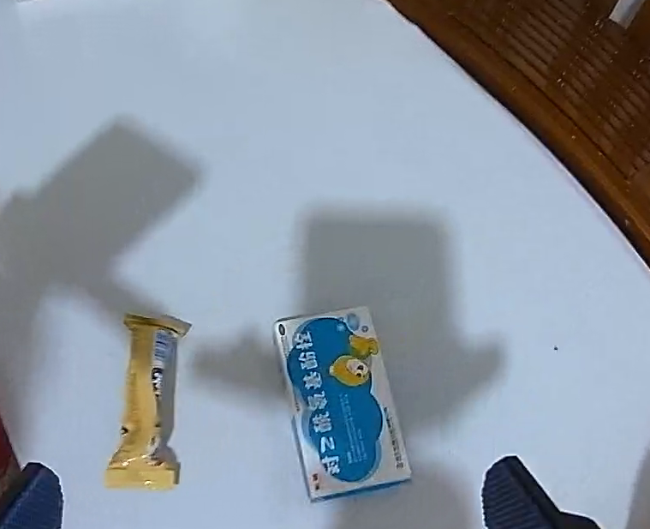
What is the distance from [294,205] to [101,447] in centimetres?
21.3

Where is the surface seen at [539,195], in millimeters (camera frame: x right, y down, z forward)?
(179, -59, 411)

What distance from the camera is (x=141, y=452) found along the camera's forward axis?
266 mm

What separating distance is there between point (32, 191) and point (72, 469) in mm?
222

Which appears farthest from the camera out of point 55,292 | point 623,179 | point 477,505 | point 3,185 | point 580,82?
point 580,82

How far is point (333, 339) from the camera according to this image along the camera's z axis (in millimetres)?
313

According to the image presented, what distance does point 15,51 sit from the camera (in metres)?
0.45

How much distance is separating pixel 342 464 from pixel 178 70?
1.178ft

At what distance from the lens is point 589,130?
2.542 feet

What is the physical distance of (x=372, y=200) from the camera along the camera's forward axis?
390 mm

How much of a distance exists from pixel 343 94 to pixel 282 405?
27.0cm

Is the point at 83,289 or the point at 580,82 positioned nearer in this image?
the point at 83,289

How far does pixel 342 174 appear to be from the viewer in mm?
399

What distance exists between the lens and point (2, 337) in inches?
12.47

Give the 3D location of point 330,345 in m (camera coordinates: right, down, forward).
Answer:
(0.003, 0.047, 0.310)

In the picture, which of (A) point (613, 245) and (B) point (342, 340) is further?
(A) point (613, 245)

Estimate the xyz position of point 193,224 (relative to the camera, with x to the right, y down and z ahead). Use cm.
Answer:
(-9.3, -3.0, 36.8)

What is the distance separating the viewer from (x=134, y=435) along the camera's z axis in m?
0.27

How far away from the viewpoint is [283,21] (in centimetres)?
48.6

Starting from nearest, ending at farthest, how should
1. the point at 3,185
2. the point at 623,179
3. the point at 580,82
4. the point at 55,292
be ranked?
the point at 55,292 → the point at 3,185 → the point at 623,179 → the point at 580,82

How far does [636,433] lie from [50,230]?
45.9cm

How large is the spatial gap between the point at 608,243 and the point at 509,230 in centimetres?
9.6
